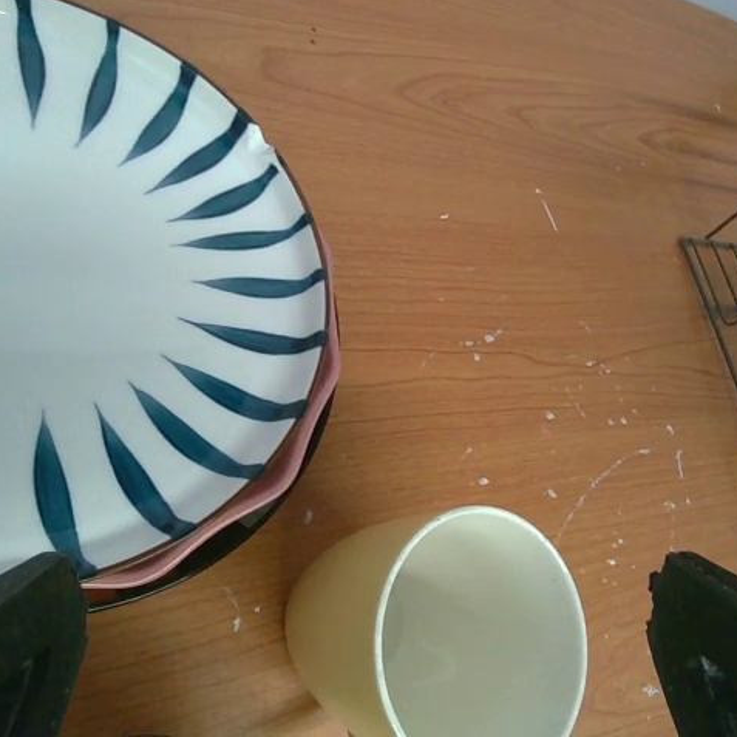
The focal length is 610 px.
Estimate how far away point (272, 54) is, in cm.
34.3
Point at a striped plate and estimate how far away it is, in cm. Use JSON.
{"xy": [96, 272], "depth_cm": 20.2}
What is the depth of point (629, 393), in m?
0.402
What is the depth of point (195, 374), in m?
0.204
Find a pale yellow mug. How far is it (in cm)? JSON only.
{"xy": [436, 624], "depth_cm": 25.8}
